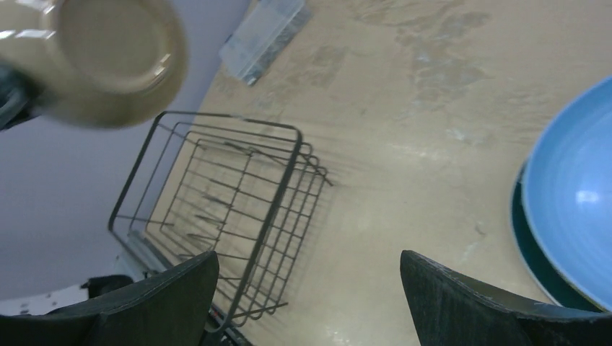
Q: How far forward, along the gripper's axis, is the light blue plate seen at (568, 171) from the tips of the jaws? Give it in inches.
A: ~4.0 in
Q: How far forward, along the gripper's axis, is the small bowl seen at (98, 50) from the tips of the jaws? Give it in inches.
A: ~3.5 in
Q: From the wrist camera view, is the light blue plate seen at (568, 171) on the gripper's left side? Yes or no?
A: no
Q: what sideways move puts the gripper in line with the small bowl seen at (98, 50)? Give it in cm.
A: left 11.2 cm
